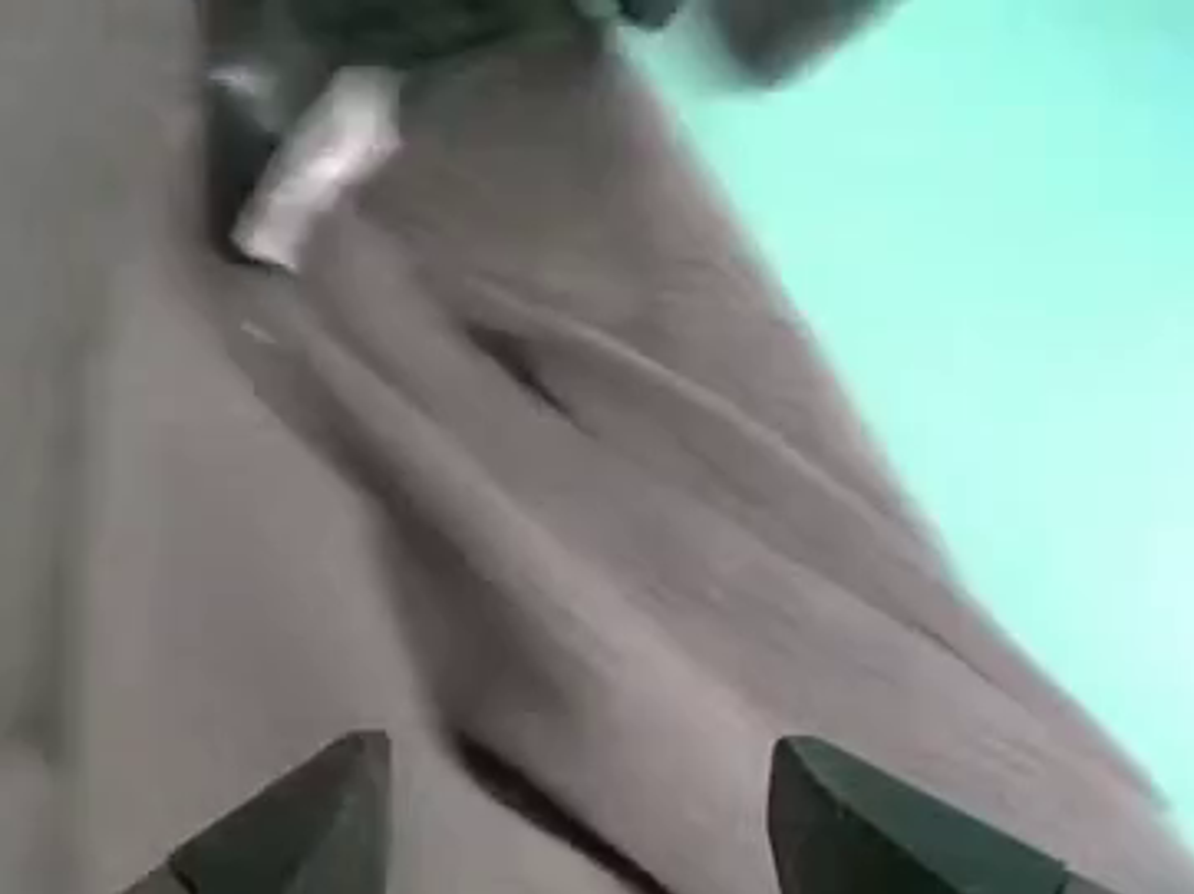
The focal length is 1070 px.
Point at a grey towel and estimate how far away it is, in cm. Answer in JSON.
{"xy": [87, 512], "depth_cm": 23.3}
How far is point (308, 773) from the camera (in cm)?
9.4
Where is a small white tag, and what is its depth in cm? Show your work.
Location: (344, 136)
Edges: (287, 139), (353, 187)
Apparent size = sqrt((353 - 287)**2 + (187 - 139)**2) = 82 px
True size ~ 1.9 cm
Depth = focal length * true size / apparent size = 1070 * 1.9 / 82 = 24.8 cm
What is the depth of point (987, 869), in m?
0.073
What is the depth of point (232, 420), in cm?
24.8
